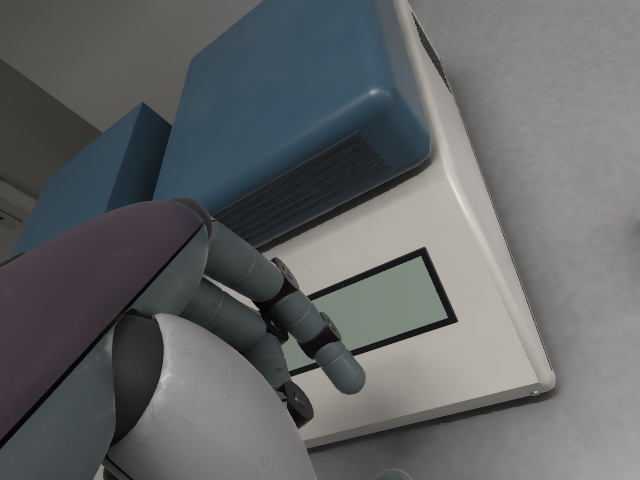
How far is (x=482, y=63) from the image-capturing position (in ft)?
1.397

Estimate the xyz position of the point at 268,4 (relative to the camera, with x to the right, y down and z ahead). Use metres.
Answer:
(-0.041, -0.185, 0.368)

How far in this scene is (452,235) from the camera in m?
0.247

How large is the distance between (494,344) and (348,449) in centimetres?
13.1

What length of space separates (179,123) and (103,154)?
0.076m

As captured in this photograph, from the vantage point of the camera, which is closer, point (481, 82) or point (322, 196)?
point (322, 196)

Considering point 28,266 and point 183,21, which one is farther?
point 183,21

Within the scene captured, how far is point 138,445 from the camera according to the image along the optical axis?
76mm

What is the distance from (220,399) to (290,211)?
0.200 metres

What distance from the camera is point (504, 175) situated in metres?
0.349

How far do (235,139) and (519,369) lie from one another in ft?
0.664

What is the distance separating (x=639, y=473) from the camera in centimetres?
21.8

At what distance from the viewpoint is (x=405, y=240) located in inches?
10.20

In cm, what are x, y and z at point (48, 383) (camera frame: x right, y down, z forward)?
(-3.6, 1.9, 6.2)

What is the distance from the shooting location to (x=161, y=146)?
1.264 feet

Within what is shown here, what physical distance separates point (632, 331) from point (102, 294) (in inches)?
10.51

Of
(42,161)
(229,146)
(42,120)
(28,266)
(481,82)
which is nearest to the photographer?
(28,266)

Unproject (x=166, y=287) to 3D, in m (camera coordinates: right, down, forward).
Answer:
(-0.031, 0.010, 0.096)

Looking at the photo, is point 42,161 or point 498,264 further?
point 42,161

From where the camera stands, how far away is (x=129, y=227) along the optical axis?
0.100 metres

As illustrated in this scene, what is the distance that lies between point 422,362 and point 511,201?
5.68 inches

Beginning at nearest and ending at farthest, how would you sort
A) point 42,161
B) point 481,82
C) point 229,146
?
point 229,146 < point 481,82 < point 42,161

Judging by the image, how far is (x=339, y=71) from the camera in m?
0.247
